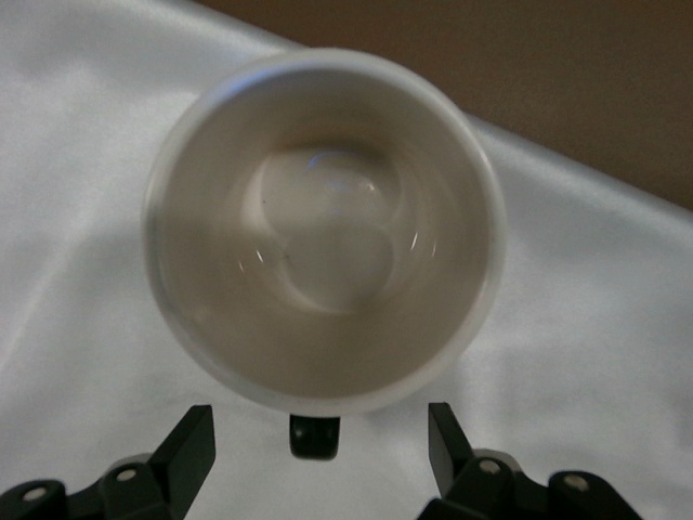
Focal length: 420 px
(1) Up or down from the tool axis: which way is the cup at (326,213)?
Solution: Up.
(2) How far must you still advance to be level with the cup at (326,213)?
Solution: 4.0cm.
